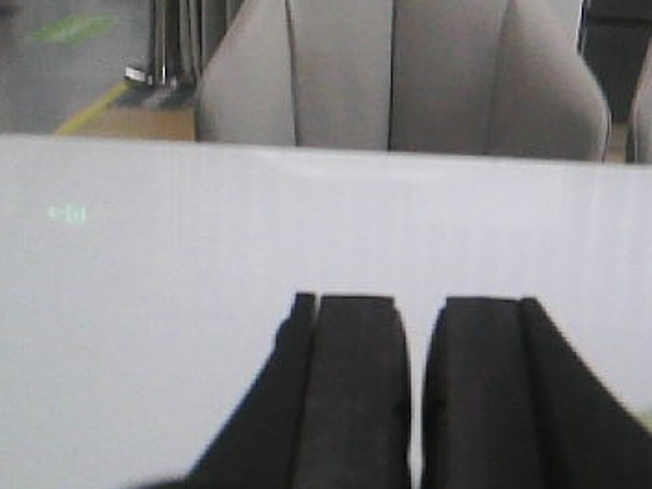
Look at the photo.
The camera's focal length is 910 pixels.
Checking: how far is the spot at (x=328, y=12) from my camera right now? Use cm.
The z-distance from the camera to the spot at (x=328, y=12) is 111.0 centimeters.
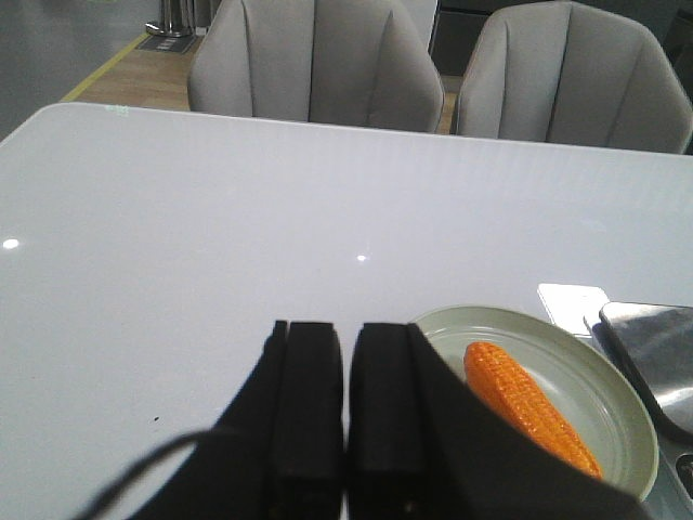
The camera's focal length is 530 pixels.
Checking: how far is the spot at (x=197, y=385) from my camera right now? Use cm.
The z-distance from the camera to the spot at (x=197, y=385) is 41.4 centimeters.
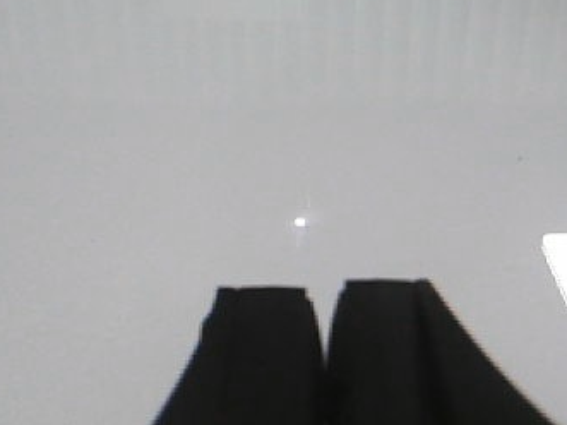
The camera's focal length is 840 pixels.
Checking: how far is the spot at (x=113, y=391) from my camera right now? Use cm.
The z-distance from the camera to the spot at (x=113, y=391) is 35.4 centimeters.
